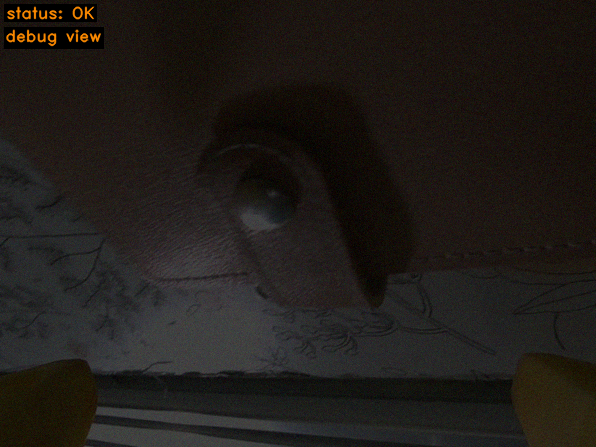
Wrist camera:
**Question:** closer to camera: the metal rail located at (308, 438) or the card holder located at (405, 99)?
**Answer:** card holder

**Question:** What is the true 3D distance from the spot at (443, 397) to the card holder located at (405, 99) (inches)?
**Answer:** 4.2

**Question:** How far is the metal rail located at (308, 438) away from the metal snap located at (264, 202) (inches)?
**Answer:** 5.1

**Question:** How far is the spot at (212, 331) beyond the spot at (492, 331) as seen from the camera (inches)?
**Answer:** 1.6

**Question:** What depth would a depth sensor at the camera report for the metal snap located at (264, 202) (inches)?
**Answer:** 2.6

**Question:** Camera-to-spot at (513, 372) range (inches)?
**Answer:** 4.2

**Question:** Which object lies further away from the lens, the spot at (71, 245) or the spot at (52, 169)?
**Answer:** spot at (71, 245)

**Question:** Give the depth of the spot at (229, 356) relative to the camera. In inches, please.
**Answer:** 5.8

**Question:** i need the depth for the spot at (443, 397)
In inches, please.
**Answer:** 5.1

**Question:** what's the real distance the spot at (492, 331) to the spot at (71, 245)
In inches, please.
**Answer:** 5.0

